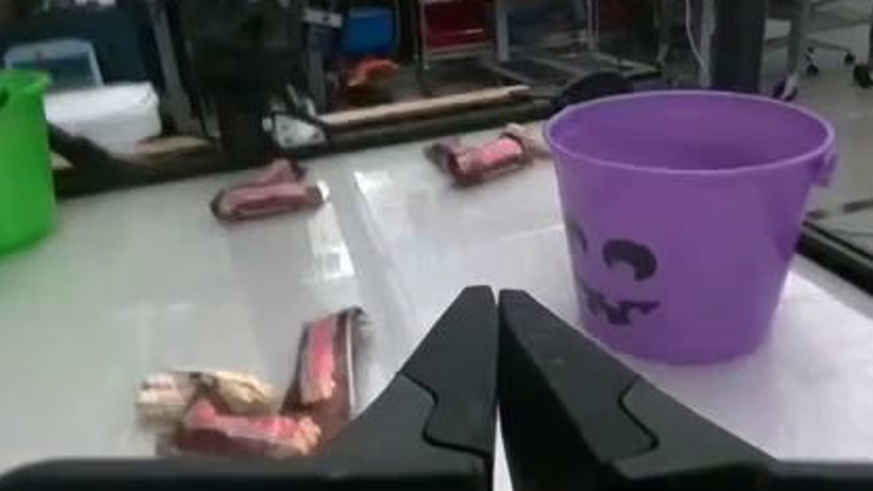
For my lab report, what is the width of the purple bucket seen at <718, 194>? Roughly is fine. 11 cm
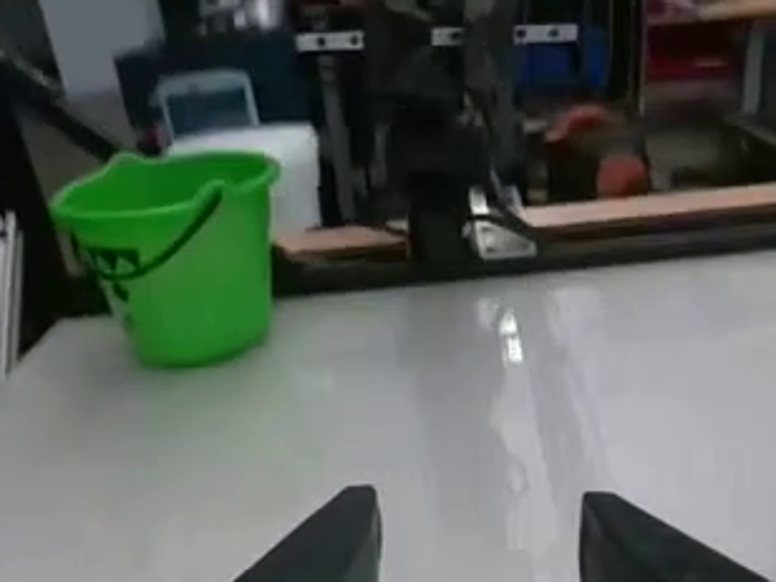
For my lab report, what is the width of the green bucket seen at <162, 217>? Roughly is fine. 13 cm
